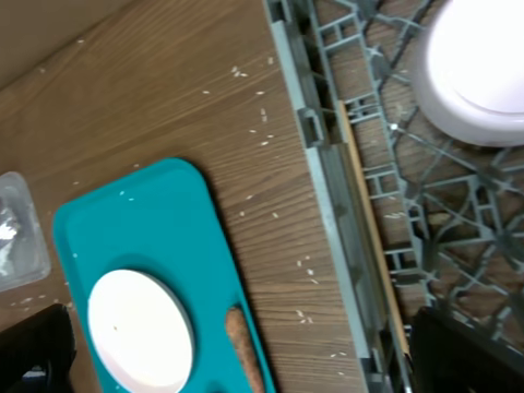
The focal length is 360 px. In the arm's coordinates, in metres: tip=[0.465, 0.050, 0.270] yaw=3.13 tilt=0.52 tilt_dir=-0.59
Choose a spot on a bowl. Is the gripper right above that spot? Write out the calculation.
Bowl: at (505, 66)
Going straight down, the gripper lands at: (362, 197)
Gap right in the image: about 0.084 m
Gap up in the image: about 0.092 m
Image right, in the arm's axes = (cos(yaw), sin(yaw)) = (cos(3.13), sin(3.13)) = (-1.000, 0.012)
Image up, in the arm's axes = (-sin(yaw), cos(yaw)) = (-0.012, -1.000)
Move = gap right * image right + gap up * image up = 0.084 * (-1.000, 0.012) + 0.092 * (-0.012, -1.000) = (-0.085, -0.091) m
Target = tip + move = (0.465, 0.050) + (-0.085, -0.091) = (0.380, -0.041) m
Length of the move = sqrt((-0.085)^2 + (-0.091)^2) = 0.125 m
Lined up (within 0.02 m)? 0.125 >= 0.02, so no
